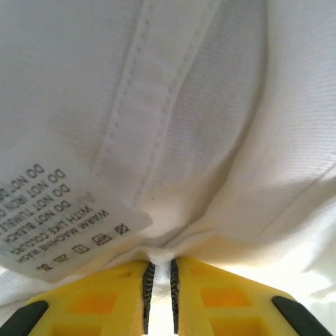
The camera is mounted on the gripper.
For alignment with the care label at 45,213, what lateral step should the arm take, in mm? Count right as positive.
-29
